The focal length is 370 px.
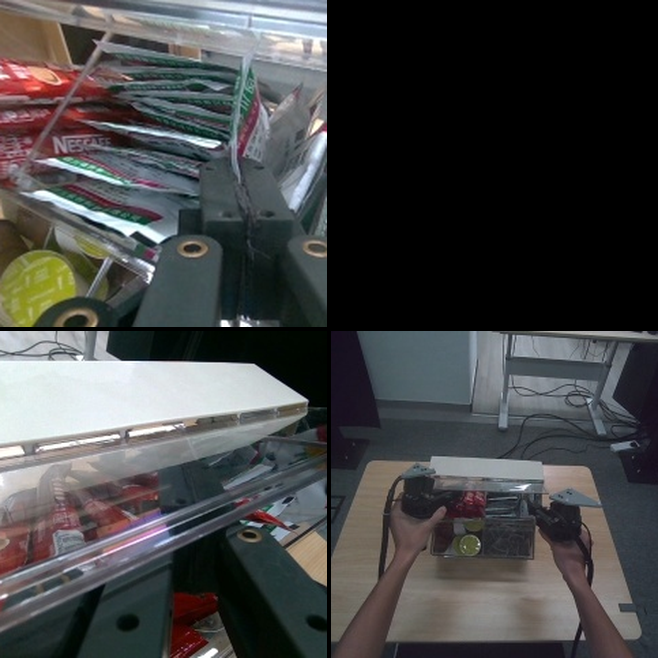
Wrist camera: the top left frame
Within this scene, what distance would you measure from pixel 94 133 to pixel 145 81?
0.037 m

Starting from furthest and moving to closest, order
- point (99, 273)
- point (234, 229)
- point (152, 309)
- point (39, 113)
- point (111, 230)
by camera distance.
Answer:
point (99, 273) → point (39, 113) → point (111, 230) → point (234, 229) → point (152, 309)

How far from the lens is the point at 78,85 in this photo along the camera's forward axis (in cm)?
18.2

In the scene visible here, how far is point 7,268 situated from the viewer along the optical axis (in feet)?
0.920

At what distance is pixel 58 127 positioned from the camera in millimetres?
179

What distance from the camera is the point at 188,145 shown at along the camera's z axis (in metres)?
0.153

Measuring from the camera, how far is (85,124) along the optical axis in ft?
0.608

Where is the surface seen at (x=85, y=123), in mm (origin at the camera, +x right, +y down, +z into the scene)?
(-37, -19, 184)

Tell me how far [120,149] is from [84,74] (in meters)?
0.041

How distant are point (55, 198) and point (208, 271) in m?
0.109

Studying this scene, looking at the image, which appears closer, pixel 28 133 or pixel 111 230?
pixel 111 230

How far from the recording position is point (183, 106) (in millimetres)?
170

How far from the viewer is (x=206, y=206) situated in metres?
0.086

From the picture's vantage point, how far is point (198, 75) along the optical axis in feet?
0.521

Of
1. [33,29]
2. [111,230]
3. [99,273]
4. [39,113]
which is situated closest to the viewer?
[111,230]

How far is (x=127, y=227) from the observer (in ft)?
0.458

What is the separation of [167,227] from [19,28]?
22.3 cm

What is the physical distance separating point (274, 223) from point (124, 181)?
9.0 centimetres

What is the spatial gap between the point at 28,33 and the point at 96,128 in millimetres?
153

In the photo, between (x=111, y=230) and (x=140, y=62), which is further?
(x=140, y=62)

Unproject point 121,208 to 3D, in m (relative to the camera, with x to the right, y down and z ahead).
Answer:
(-0.017, 0.018, 0.154)

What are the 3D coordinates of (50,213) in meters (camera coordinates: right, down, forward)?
(-0.044, 0.020, 0.152)

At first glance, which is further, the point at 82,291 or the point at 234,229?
the point at 82,291
